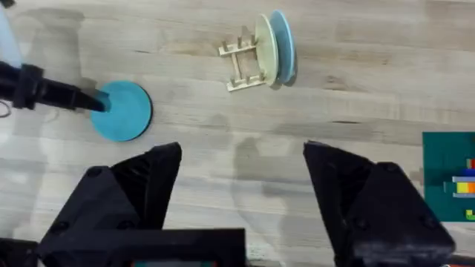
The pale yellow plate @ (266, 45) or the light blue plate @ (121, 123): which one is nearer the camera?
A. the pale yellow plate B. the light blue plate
A

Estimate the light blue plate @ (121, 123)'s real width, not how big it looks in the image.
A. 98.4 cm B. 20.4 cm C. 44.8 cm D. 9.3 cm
D

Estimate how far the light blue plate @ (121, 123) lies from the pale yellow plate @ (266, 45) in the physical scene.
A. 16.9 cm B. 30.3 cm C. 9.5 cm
B

